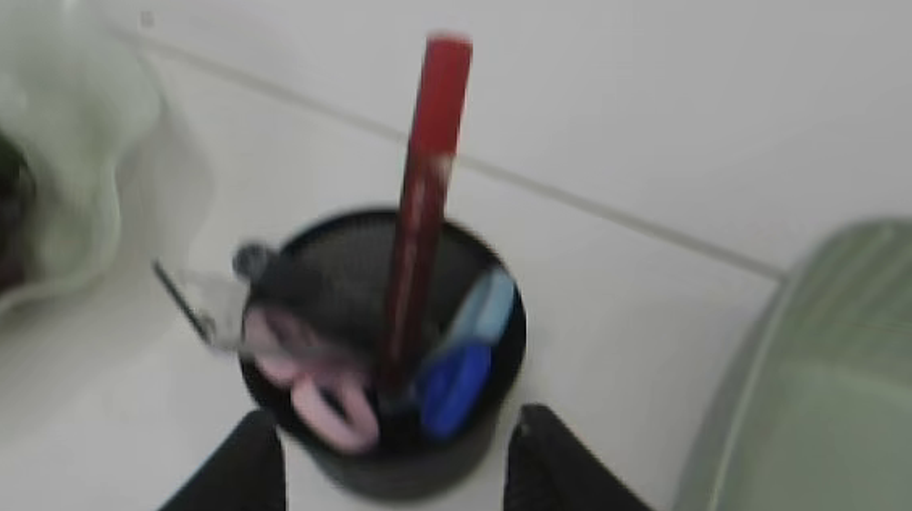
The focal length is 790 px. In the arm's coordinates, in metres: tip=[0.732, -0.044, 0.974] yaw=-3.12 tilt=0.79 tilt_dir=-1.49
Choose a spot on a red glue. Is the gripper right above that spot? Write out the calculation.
Red glue: at (420, 215)
Where the gripper would land: (414, 507)
Error right in the picture ≈ 0.005 m
Error up in the picture ≈ 0.061 m
Picture right, in the arm's axes = (cos(yaw), sin(yaw)) = (cos(-3.12), sin(-3.12)) = (-1.000, -0.022)
Picture up, in the arm's axes = (-sin(yaw), cos(yaw)) = (0.022, -1.000)
Move = error right × picture right + error up × picture up = 0.005 × (-1.000, -0.022) + 0.061 × (0.022, -1.000) = (-0.004, -0.061) m
Target = tip + move = (0.732, -0.044) + (-0.004, -0.061) = (0.728, -0.105) m
Distance to move = √((-0.004)² + (-0.061)²) = 0.061 m
Lined up (within 0.02 m)? 0.061 ≥ 0.02, so no
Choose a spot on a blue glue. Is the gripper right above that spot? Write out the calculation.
Blue glue: at (456, 366)
Where the gripper would land: (414, 507)
Error right in the picture ≈ 0.014 m
Error up in the picture ≈ 0.029 m
Picture right, in the arm's axes = (cos(yaw), sin(yaw)) = (cos(-3.12), sin(-3.12)) = (-1.000, -0.022)
Picture up, in the arm's axes = (-sin(yaw), cos(yaw)) = (0.022, -1.000)
Move = error right × picture right + error up × picture up = 0.014 × (-1.000, -0.022) + 0.029 × (0.022, -1.000) = (-0.013, -0.029) m
Target = tip + move = (0.732, -0.044) + (-0.013, -0.029) = (0.719, -0.073) m
Distance to move = √((-0.013)² + (-0.029)²) = 0.032 m
Lined up (within 0.02 m)? 0.032 ≥ 0.02, so no
